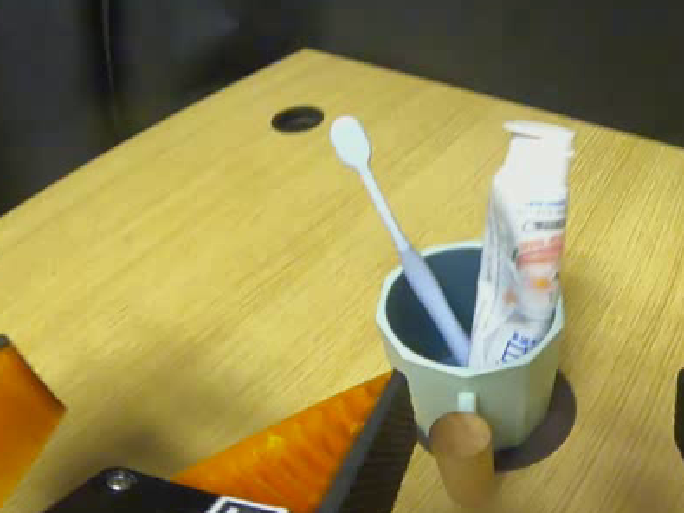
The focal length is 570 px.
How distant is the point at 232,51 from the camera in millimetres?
714

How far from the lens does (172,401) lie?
33.4cm

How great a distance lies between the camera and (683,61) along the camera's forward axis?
33.1 centimetres

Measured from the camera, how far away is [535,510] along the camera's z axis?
0.811 ft

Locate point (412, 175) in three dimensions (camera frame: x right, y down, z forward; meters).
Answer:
(0.061, -0.079, 0.471)

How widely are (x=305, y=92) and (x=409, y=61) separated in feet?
0.420

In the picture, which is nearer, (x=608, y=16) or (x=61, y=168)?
(x=608, y=16)

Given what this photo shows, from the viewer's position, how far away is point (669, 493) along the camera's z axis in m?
0.233

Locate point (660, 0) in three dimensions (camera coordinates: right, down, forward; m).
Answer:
(0.220, -0.206, 0.305)

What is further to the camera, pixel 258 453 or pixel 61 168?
pixel 61 168

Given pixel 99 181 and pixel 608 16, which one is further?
pixel 99 181

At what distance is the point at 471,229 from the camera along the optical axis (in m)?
0.412

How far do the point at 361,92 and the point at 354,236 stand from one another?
0.251 m

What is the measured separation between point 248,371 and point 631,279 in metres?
0.267

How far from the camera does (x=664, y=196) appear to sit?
0.396 m

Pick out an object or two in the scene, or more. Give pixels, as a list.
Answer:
- cup (473, 389)

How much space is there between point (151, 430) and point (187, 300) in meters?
0.117

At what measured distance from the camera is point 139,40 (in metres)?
0.713
